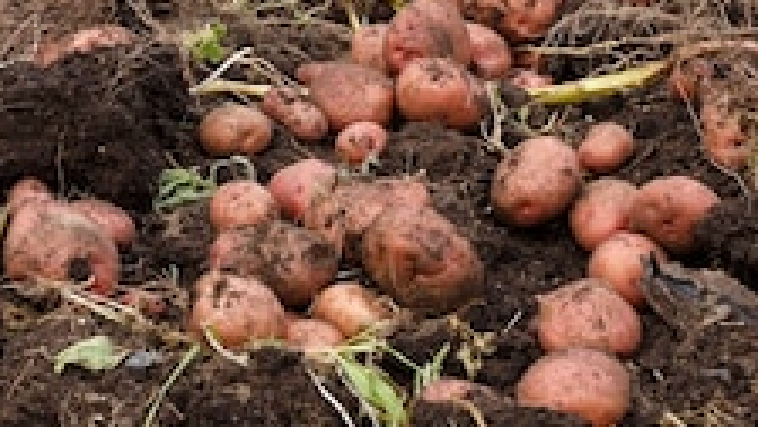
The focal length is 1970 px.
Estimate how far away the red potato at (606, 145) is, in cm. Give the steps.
Edge pixels: (575, 149), (636, 149)
Physical size ~ 8.1 cm
Size in pixels = 636 - 575 = 61 px
Distance from the camera = focal length * physical size / size in pixels = 1970 * 8.1 / 61 = 261.6 cm
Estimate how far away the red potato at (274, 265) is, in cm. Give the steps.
Edge pixels: (220, 233), (325, 287)
Physical size ~ 14.3 cm
Size in pixels = sqrt((325 - 220)**2 + (287 - 233)**2) = 118 px
Distance from the camera = focal length * physical size / size in pixels = 1970 * 14.3 / 118 = 238.7 cm
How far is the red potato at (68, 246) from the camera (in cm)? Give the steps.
Edge pixels: (2, 253), (120, 253)
Physical size ~ 14.2 cm
Size in pixels = 120 - 2 = 118 px
Distance from the camera = focal length * physical size / size in pixels = 1970 * 14.2 / 118 = 237.1 cm
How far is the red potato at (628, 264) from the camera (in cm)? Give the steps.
Edge pixels: (587, 260), (647, 298)
Physical size ~ 8.6 cm
Size in pixels = sqrt((647 - 587)**2 + (298 - 260)**2) = 71 px
Distance from the camera = focal length * physical size / size in pixels = 1970 * 8.6 / 71 = 238.6 cm
